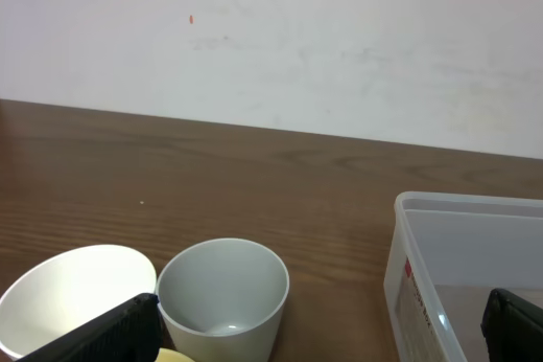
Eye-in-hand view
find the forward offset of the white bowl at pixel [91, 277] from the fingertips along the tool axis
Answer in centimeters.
9.9
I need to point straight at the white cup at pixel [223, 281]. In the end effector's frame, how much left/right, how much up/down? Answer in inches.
2.6 left; 3.8 down
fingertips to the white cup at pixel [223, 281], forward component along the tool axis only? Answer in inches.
4.8
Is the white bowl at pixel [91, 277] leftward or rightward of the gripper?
left
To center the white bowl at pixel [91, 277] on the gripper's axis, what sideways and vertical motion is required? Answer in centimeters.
14.5 left; 7.6 down
